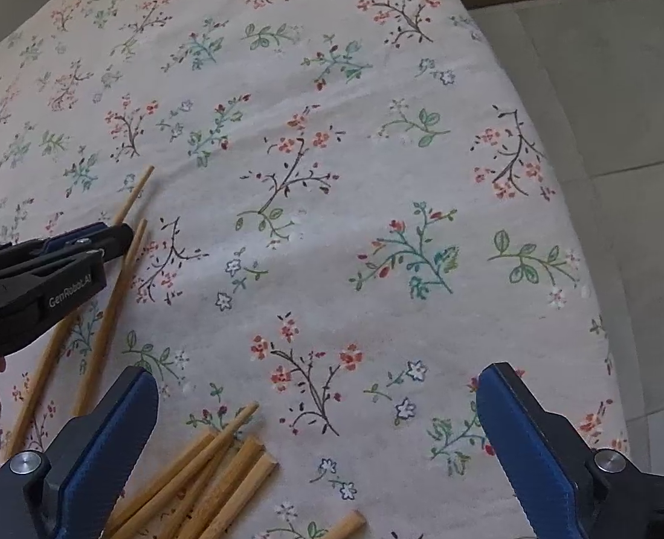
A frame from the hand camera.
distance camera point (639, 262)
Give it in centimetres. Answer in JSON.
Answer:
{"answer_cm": 44.6}
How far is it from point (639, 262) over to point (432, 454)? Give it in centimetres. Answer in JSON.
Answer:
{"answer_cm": 42.6}
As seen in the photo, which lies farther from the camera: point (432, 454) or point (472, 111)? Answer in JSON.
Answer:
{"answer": "point (472, 111)"}
